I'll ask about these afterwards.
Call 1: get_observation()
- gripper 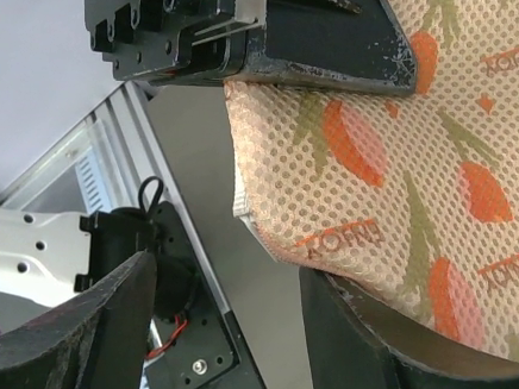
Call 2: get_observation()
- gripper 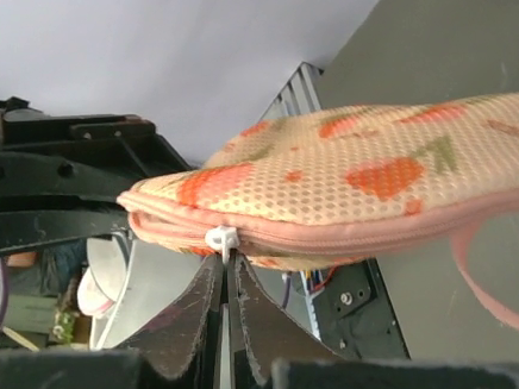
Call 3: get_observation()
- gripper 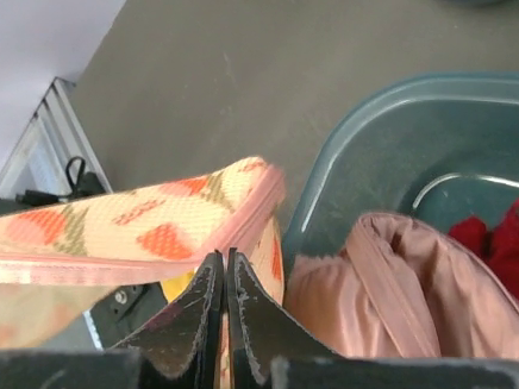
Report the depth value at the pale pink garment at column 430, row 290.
9.7 in
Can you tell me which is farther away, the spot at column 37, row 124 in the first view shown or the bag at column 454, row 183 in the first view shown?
the spot at column 37, row 124 in the first view shown
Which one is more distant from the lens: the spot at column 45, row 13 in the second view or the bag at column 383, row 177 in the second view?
the spot at column 45, row 13 in the second view
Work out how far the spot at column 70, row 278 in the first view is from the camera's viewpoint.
13.0 in
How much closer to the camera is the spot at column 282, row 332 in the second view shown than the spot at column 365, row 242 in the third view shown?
6.6 in
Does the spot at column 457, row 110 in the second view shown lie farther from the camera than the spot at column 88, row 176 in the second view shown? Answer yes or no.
no
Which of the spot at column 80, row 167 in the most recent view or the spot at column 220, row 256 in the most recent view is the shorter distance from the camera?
the spot at column 220, row 256 in the most recent view
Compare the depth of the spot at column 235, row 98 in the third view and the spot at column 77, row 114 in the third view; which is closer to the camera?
the spot at column 235, row 98 in the third view
